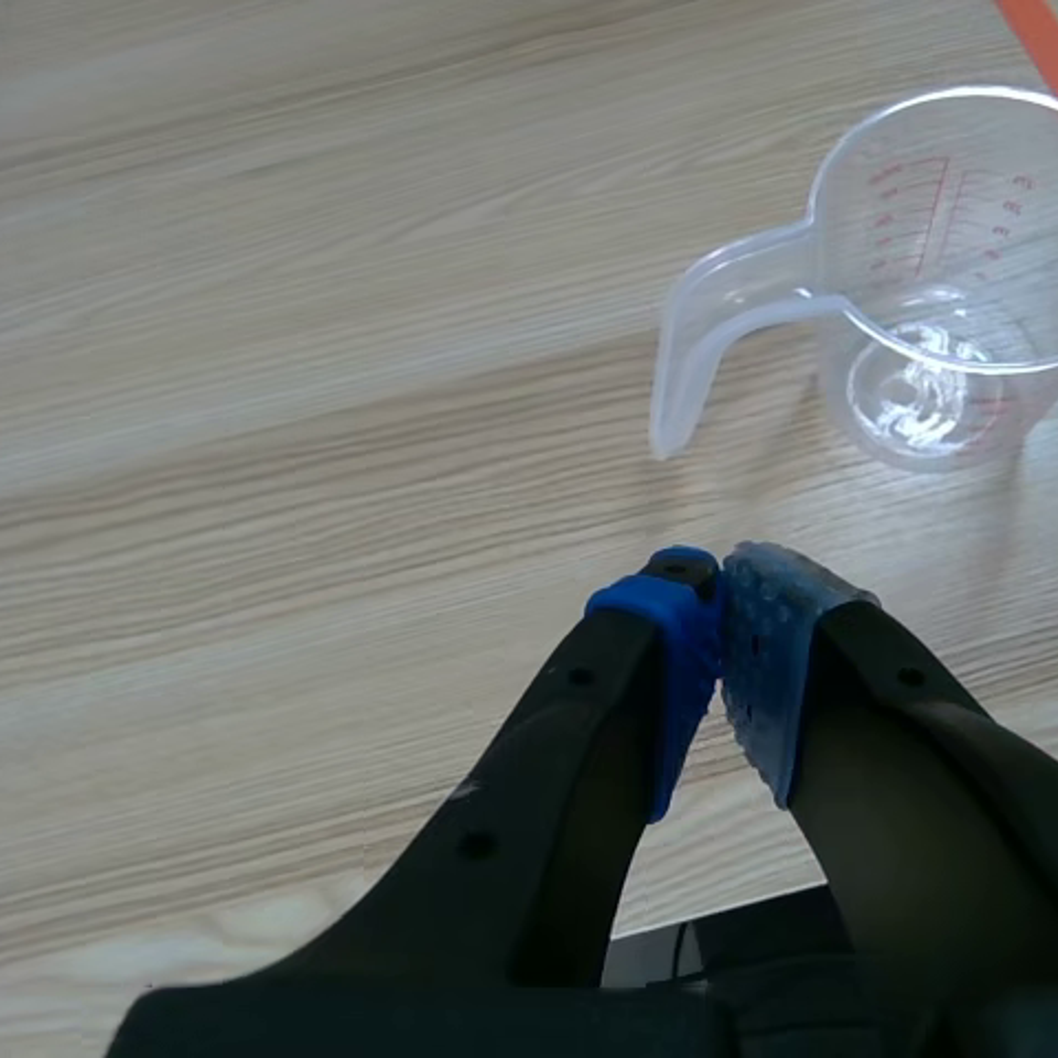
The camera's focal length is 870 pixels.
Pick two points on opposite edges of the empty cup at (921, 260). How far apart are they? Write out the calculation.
True size ~ 11.5 cm
Opposite edges: (911, 468), (930, 94)
Size in the image = sqrt((930 - 911)**2 + (468 - 94)**2) = 374 px
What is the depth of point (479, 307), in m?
0.340
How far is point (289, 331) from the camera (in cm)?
34.4
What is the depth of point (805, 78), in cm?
37.4
